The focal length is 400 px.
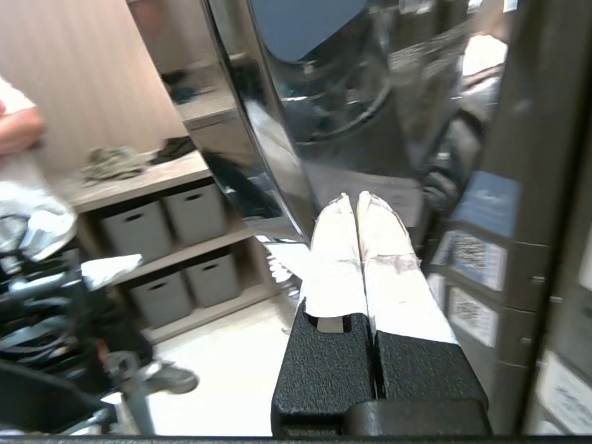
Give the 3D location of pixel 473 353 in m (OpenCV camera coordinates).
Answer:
(0.351, 0.258, 0.767)

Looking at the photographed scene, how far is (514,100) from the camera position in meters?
0.503

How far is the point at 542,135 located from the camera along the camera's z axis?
1.620 feet

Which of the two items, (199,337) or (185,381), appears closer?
(185,381)

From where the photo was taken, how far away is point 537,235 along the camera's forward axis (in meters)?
0.563

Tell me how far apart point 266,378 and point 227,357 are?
0.266 metres

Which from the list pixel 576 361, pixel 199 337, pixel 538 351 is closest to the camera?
pixel 576 361

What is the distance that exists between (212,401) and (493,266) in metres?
1.471

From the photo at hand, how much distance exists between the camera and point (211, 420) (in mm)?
1658

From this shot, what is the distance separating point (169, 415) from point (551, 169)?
1.722m

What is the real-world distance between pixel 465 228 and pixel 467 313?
0.189m

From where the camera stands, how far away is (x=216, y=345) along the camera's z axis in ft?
6.682

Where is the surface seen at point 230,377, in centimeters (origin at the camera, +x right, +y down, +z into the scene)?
(-29.1, 70.4, 183.5)

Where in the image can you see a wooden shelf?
[141,179]

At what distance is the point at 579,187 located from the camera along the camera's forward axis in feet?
1.538

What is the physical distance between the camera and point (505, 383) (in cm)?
74.0

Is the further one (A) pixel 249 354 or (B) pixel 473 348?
(A) pixel 249 354

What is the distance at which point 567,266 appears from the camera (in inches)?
20.27
